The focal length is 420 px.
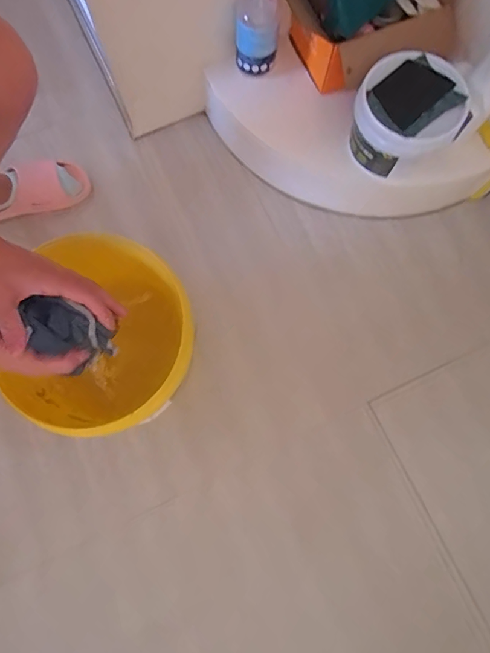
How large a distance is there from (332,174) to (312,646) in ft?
2.57

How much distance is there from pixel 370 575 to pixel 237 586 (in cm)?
21.9

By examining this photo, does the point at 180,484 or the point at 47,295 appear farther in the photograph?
the point at 180,484

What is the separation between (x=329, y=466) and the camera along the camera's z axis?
770 mm

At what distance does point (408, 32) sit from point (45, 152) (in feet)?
2.44

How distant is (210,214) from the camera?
0.88 m

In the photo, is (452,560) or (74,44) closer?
(452,560)

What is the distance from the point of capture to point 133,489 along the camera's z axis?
0.76m

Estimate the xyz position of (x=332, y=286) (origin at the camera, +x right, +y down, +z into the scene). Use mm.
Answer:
(176, -82, 864)

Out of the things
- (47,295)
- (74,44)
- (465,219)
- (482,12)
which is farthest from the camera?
(74,44)

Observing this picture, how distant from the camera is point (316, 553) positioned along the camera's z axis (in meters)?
0.72

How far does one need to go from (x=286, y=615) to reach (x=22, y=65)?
85.6cm

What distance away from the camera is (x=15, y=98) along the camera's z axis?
1.490ft

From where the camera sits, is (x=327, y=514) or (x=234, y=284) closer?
(x=327, y=514)

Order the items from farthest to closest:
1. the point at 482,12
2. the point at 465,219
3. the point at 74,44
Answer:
1. the point at 74,44
2. the point at 465,219
3. the point at 482,12

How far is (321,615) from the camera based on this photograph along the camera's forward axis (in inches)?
27.82

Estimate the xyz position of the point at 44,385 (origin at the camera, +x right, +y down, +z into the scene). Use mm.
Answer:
(-298, 87, 621)

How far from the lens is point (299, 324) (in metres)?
0.85

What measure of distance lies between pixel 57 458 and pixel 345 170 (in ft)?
2.42

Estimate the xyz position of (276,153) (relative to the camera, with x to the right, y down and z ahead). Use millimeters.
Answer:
(57, -318, 773)

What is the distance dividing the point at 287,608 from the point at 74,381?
503 millimetres

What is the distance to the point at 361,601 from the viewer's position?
712 mm

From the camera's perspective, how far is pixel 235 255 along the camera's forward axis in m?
0.87
